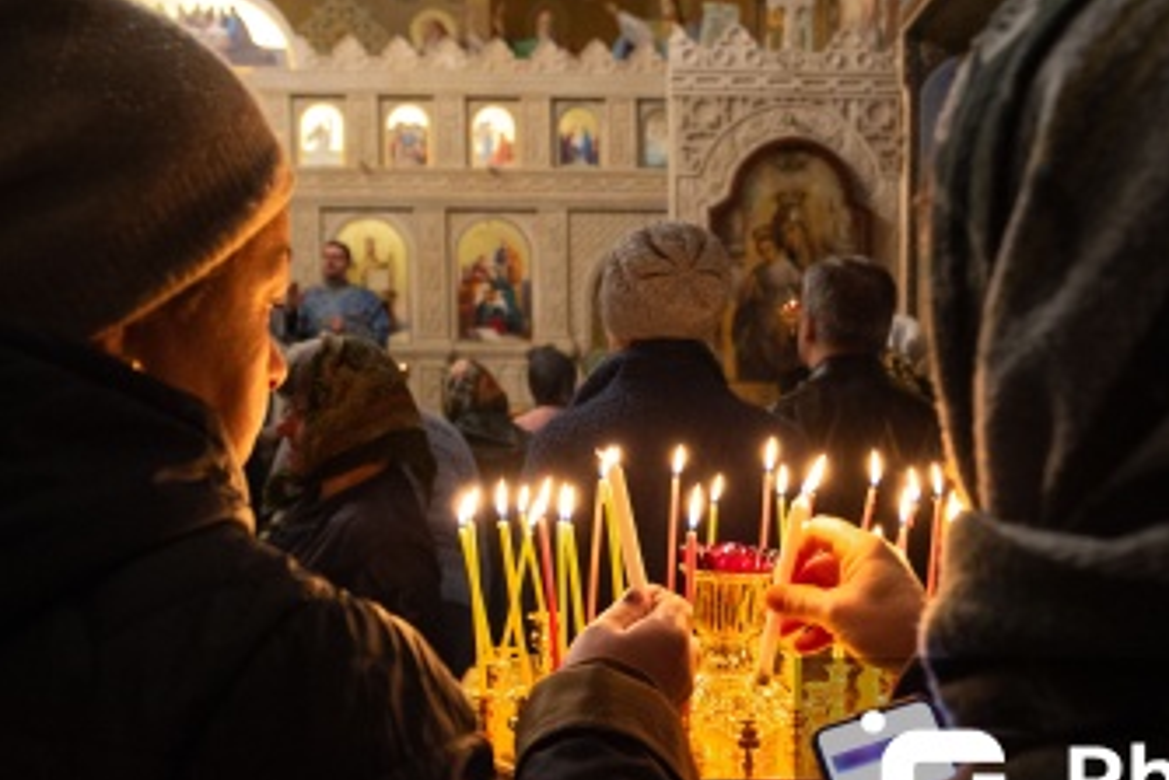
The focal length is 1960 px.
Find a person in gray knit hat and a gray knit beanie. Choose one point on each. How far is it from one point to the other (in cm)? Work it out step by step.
Person in gray knit hat: at (666, 386), depth ≈ 359.6 cm
Gray knit beanie: at (663, 285), depth ≈ 361.8 cm
Difference across the image ≈ 18.9 cm
Depth difference = 361.8 - 359.6 = 2.2 cm
Distance = sqrt(difference across the image^2 + depth difference^2) = sqrt(18.9^2 + 2.2^2) = 19.0 cm
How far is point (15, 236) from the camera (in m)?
1.658
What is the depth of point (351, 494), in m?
3.782
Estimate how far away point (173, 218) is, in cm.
171.8
